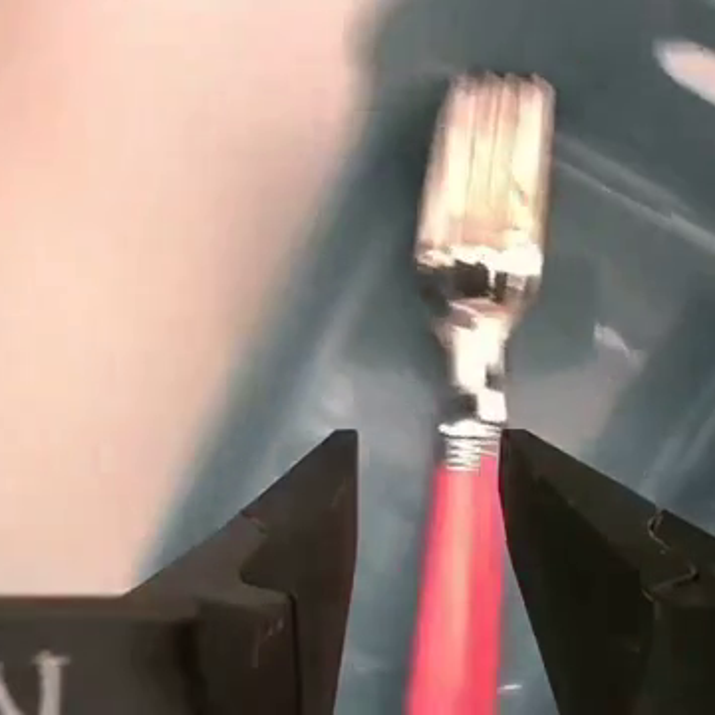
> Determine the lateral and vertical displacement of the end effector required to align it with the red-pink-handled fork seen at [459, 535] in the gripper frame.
You'd move 1.0 centimetres right and 5.7 centimetres down.
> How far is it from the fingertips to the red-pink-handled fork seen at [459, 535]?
Close to 8.3 centimetres.
